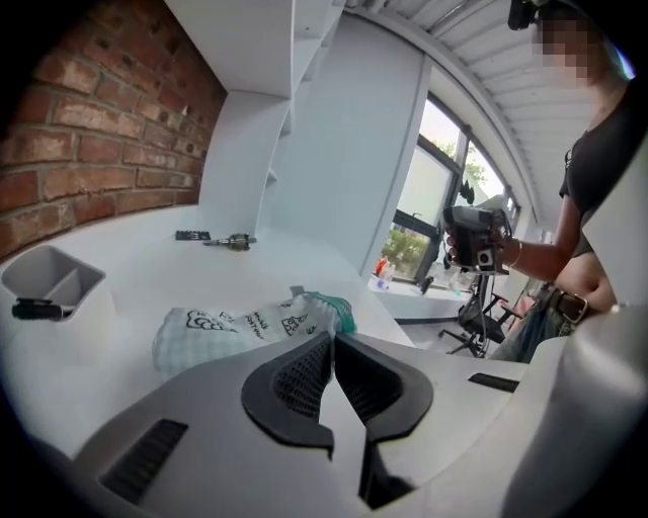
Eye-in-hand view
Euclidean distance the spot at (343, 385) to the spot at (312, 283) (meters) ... 0.279
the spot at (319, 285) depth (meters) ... 0.363
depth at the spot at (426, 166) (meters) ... 1.356
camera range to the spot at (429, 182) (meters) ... 1.433
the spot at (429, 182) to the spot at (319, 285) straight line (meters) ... 1.816
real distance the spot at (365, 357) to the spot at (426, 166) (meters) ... 1.960
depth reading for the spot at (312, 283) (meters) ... 0.362
